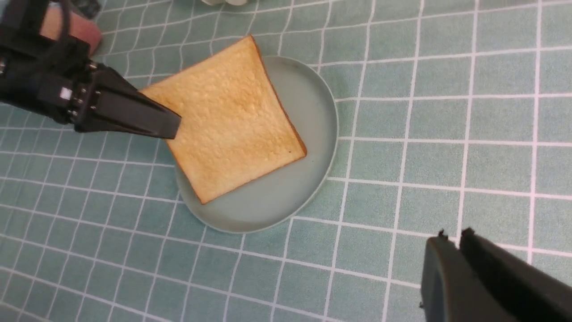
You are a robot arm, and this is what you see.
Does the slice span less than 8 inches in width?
Yes

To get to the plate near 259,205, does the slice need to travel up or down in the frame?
Down

